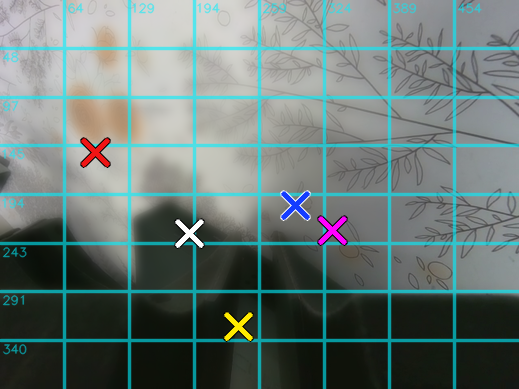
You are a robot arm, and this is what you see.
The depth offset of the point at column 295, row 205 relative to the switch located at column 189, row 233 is -2.7 cm.
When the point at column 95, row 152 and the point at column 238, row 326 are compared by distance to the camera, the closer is the point at column 238, row 326.
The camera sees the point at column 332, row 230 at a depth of 13.4 cm.
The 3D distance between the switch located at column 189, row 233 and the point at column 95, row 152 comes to 10.2 cm.
